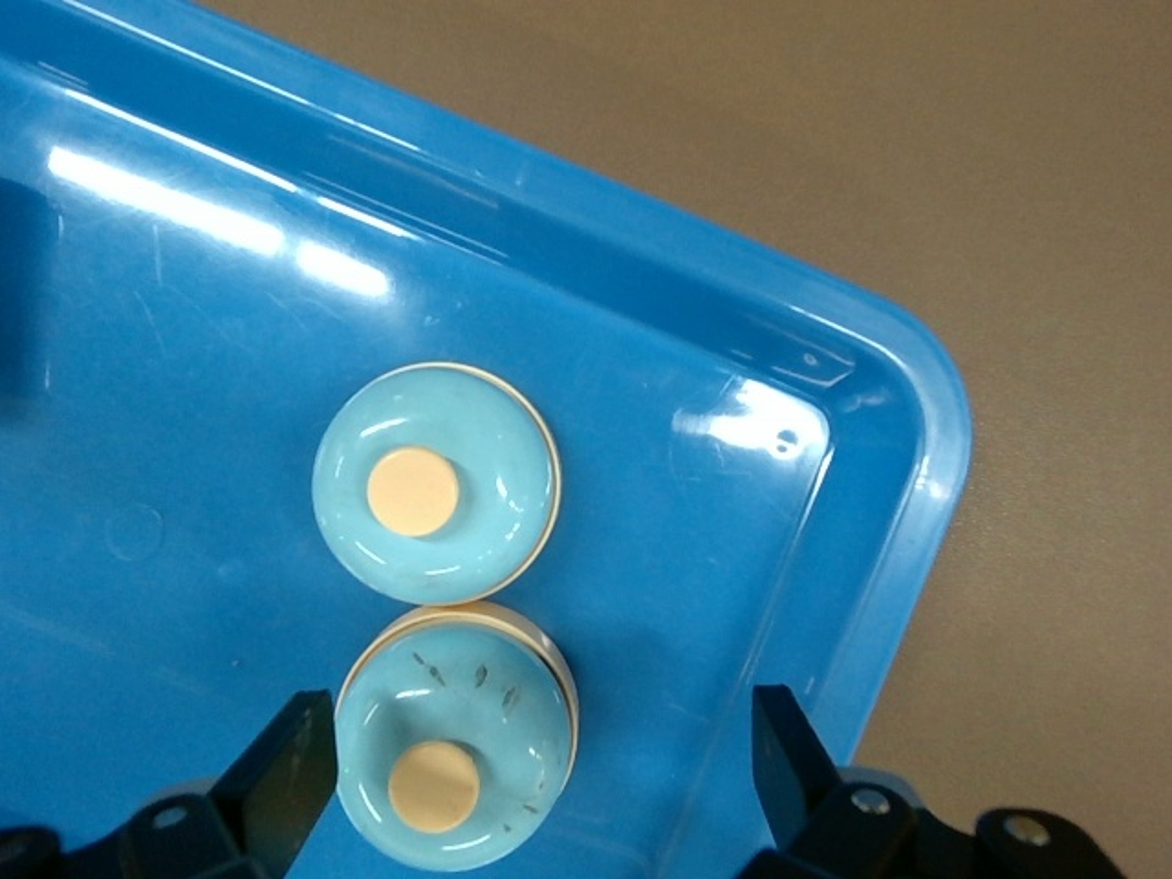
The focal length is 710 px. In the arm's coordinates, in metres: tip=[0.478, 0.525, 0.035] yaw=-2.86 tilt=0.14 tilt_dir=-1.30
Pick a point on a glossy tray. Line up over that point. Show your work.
Glossy tray: pixel (246, 229)
Going straight down, the gripper lands at: (544, 698)
Error right in the image ≈ -0.083 m
Error up in the image ≈ 0.121 m
Image right, in the arm's axes = (cos(yaw), sin(yaw)) = (cos(-2.86), sin(-2.86)) = (-0.961, -0.278)
Image up, in the arm's axes = (-sin(yaw), cos(yaw)) = (0.278, -0.961)
Move = error right · image right + error up · image up = -0.083 · (-0.961, -0.278) + 0.121 · (0.278, -0.961) = (0.113, -0.093) m
New position = tip + move = (0.478, 0.525) + (0.113, -0.093) = (0.591, 0.432) m
Distance to move = √(0.113² + (-0.093)²) = 0.146 m
Lined up to begin with (within 0.02 m)? 0.146 ≥ 0.02, so no
